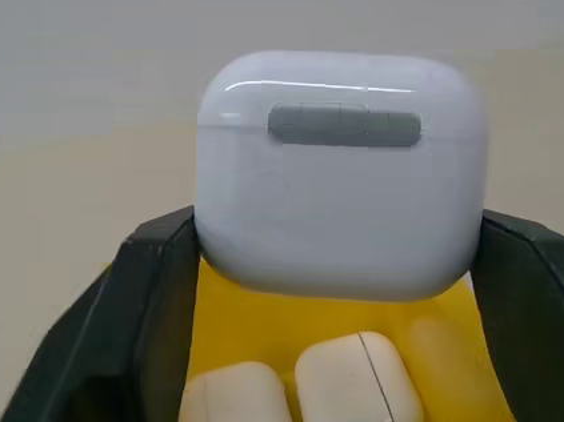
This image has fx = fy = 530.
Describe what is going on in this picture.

Two dark gripper fingers are holding a glossy white case above a yellow container or surface. More white rounded objects sit on the yellow area below. The background is a plain, pale surface.

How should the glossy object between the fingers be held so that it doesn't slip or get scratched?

Grip it gently but firmly by its sides, since its surface is smooth and shiny.

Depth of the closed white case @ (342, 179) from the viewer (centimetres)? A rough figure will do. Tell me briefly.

Estimated at 8 centimetres.

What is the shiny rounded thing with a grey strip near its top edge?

It looks like a white wireless earbud case, with the grey strip being its hinge.

